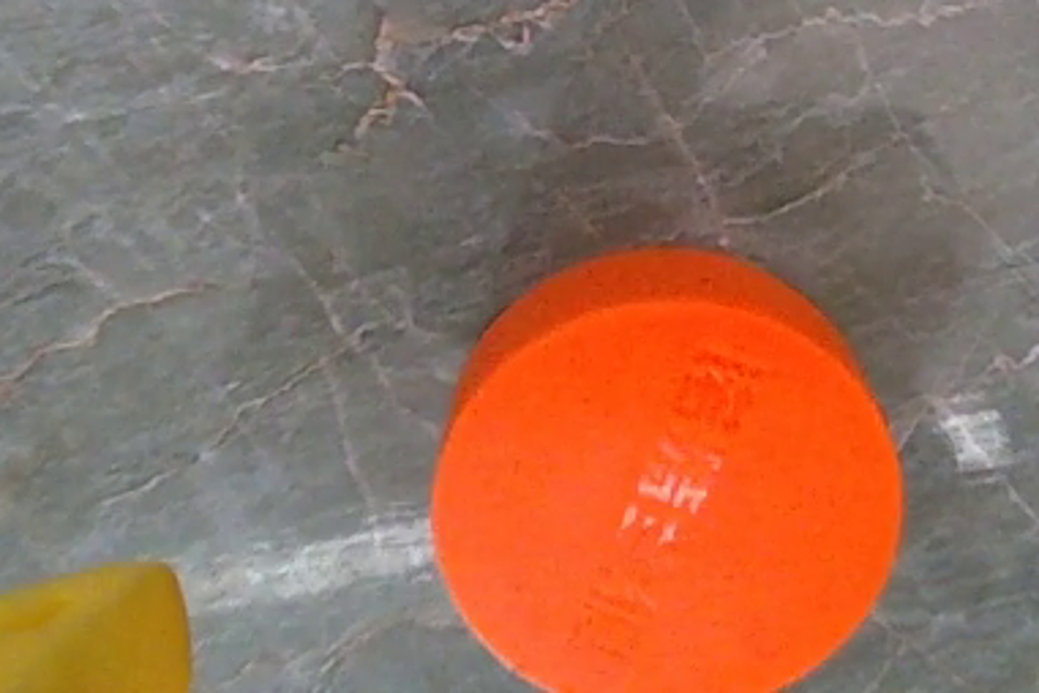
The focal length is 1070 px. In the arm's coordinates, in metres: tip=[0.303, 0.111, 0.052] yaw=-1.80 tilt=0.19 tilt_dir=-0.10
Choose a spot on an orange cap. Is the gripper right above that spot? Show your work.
Orange cap: at (664, 478)
Going straight down, the gripper lands at: (621, 503)
Offset right in the image: about 0.004 m
Offset up in the image: about 0.003 m
Image right, in the arm's axes = (cos(yaw), sin(yaw)) = (cos(-1.80), sin(-1.80)) = (-0.227, -0.974)
Image up, in the arm's axes = (-sin(yaw), cos(yaw)) = (0.974, -0.227)
Move = offset right * image right + offset up * image up = 0.004 * (-0.227, -0.974) + 0.003 * (0.974, -0.227) = (0.002, -0.005) m
Goal = tip + move = (0.303, 0.111) + (0.002, -0.005) = (0.305, 0.106) m
Length of the move = sqrt(0.002^2 + (-0.005)^2) = 0.005 m
Lined up (within 0.02 m)? 0.005 < 0.02, so yes
